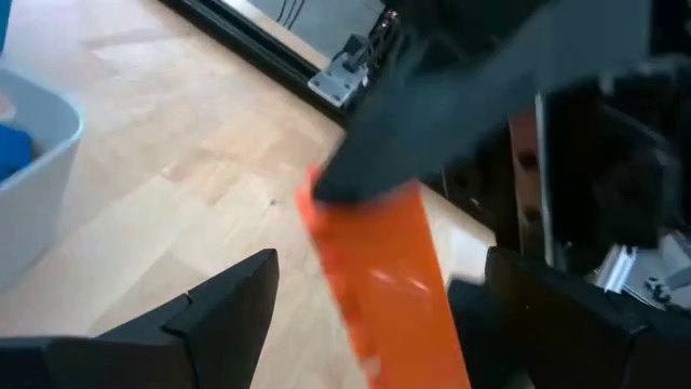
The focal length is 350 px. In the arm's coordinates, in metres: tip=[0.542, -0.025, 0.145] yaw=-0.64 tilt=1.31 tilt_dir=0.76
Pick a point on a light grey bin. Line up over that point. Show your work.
Light grey bin: pixel (32, 190)
Spot straight below the gripper: (380, 258)
Offset right in the image: about -0.114 m
Offset up in the image: about 0.032 m
Image right, in the arm's axes = (cos(yaw), sin(yaw)) = (cos(-0.64), sin(-0.64)) = (0.802, -0.597)
Image up, in the arm's axes = (-sin(yaw), cos(yaw)) = (0.597, 0.802)
Move = offset right * image right + offset up * image up = -0.114 * (0.802, -0.597) + 0.032 * (0.597, 0.802) = (-0.072, 0.094) m
Goal = tip + move = (0.542, -0.025) + (-0.072, 0.094) = (0.470, 0.069) m
Length of the move = sqrt((-0.072)^2 + 0.094^2) = 0.118 m
Already lined up (within 0.02 m)? 0.118 >= 0.02, so no
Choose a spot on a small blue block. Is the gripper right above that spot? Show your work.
Small blue block: pixel (15, 139)
Spot straight below the gripper: (380, 258)
Offset right in the image: about -0.143 m
Offset up in the image: about 0.068 m
Image right, in the arm's axes = (cos(yaw), sin(yaw)) = (cos(-0.64), sin(-0.64)) = (0.802, -0.597)
Image up, in the arm's axes = (-sin(yaw), cos(yaw)) = (0.597, 0.802)
Move = offset right * image right + offset up * image up = -0.143 * (0.802, -0.597) + 0.068 * (0.597, 0.802) = (-0.074, 0.140) m
Goal = tip + move = (0.542, -0.025) + (-0.074, 0.140) = (0.468, 0.115) m
Length of the move = sqrt((-0.074)^2 + 0.140^2) = 0.158 m
Lined up (within 0.02 m)? 0.158 >= 0.02, so no
